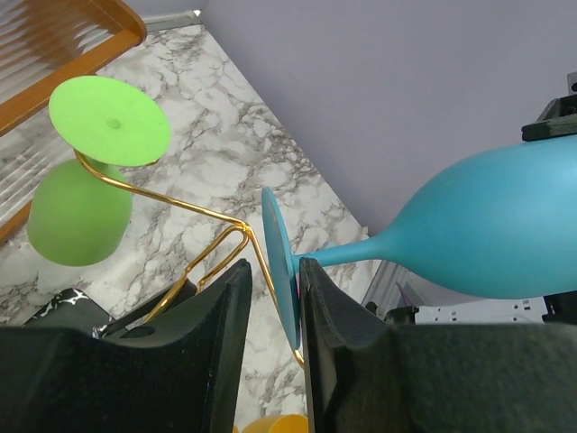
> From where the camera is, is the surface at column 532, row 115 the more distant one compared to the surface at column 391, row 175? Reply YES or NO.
NO
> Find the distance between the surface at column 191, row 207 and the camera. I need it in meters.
0.249 m
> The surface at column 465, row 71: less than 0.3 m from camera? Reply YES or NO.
NO
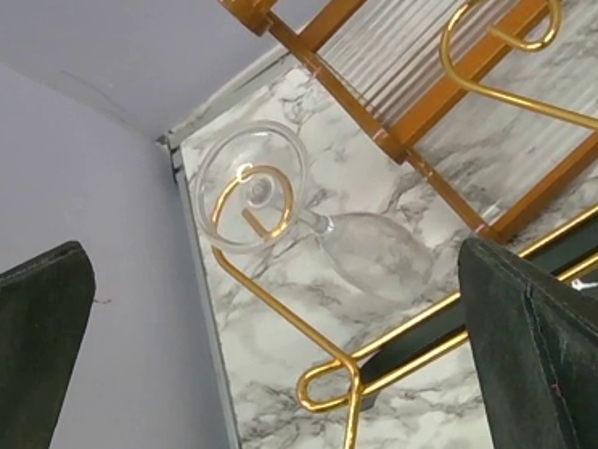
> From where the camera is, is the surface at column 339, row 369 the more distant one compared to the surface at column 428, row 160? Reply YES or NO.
NO
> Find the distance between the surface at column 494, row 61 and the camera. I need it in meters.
0.398 m
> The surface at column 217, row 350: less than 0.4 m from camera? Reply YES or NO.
NO
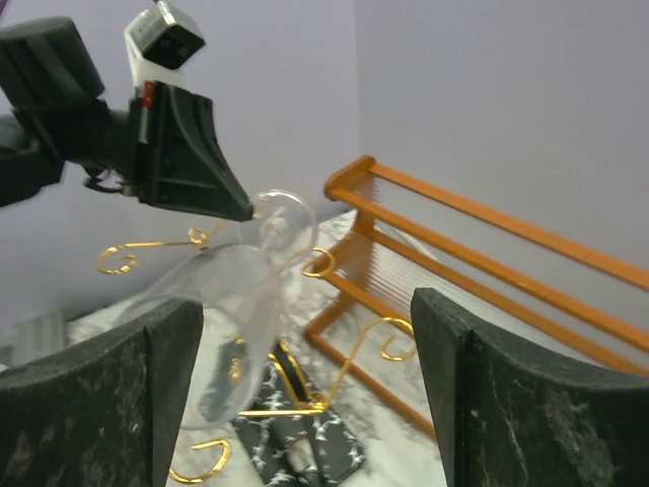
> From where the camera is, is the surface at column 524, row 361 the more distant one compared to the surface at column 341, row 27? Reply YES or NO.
NO
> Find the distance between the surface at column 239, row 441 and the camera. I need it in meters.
0.608 m
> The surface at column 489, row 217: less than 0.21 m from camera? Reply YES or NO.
NO
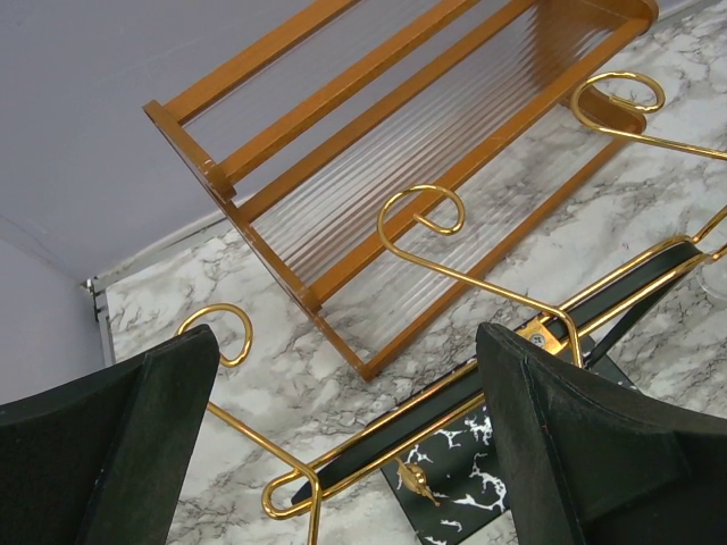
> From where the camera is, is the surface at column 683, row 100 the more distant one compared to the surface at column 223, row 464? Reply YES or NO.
YES
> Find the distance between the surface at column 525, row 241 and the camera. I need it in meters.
0.561 m
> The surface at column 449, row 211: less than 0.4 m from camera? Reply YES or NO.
NO
